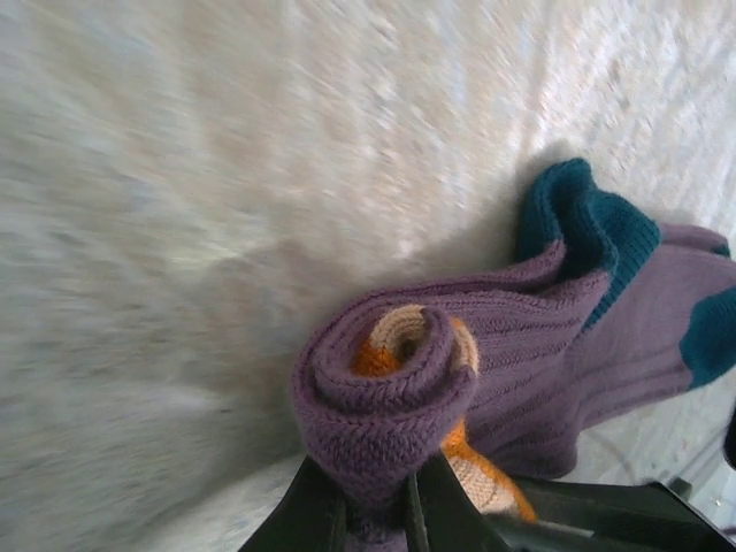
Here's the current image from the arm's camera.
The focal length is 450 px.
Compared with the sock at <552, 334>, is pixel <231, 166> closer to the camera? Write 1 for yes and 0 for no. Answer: 1
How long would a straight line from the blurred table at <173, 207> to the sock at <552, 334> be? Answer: It comes to 3.7 inches.
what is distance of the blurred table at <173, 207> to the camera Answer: Somewhere near 2.7 inches.
